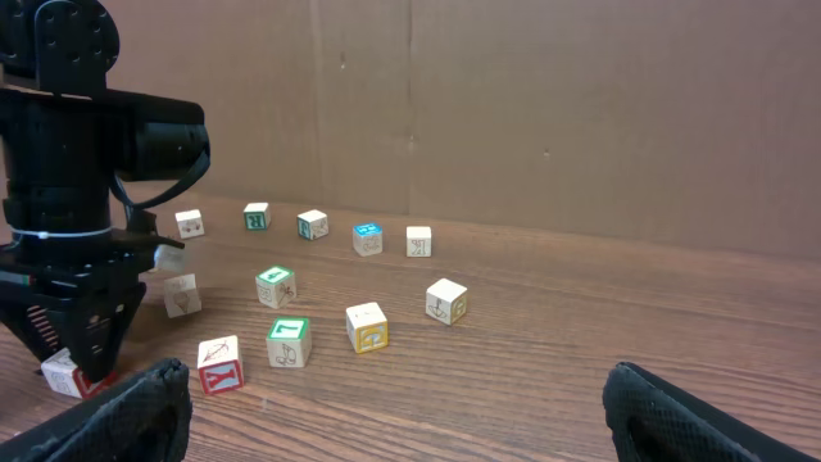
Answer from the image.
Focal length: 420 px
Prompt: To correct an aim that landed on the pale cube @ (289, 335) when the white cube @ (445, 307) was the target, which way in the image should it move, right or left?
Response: right

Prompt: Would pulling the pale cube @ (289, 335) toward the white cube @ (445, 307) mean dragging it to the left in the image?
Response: no

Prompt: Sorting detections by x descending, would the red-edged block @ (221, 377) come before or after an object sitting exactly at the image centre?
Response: after

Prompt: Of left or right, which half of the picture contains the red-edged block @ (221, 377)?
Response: left

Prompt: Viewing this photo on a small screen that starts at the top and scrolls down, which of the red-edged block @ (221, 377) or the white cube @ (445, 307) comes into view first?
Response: the white cube

